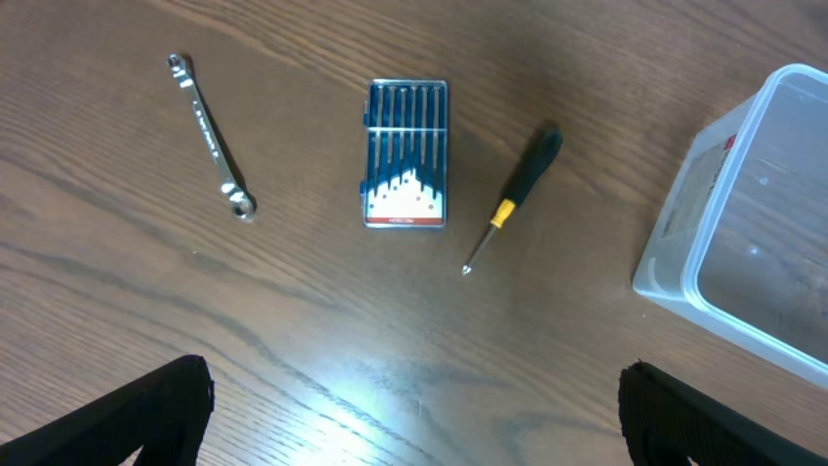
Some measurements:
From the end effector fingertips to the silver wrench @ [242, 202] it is 31.8 cm.
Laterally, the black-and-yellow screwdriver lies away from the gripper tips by 11.1 cm to the right.
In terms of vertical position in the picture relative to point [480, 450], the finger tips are further up.
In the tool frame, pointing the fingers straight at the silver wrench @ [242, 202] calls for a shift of 15.3 cm to the left and 6.6 cm down.
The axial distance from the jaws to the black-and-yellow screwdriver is 29.7 cm.
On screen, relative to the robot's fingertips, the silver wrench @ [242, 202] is higher.
